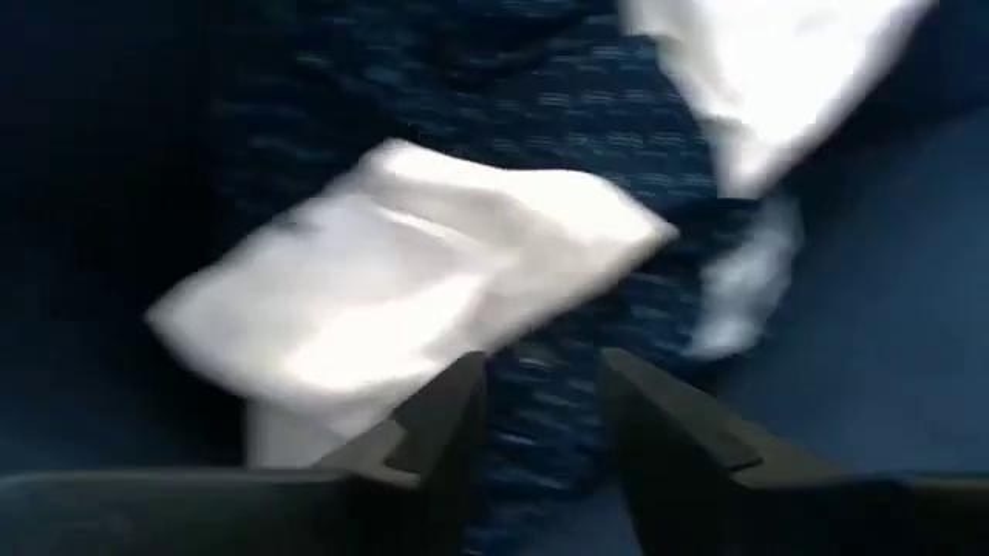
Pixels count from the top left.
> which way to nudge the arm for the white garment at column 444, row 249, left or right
I'm going with left.
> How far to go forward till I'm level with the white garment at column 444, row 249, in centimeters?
Something like 8.8 centimeters.
